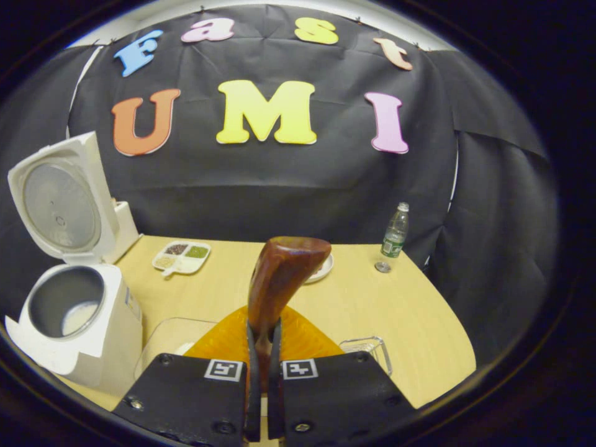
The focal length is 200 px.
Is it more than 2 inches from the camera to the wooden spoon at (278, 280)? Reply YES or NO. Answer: YES
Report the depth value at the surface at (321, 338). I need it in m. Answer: ~0.094 meters
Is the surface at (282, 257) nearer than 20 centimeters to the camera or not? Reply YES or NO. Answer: YES
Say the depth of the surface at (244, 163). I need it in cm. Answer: ~65.0 centimeters
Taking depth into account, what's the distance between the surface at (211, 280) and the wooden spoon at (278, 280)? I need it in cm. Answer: ~43.9 centimeters
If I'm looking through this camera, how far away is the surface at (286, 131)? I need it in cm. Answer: ~64.1 centimeters
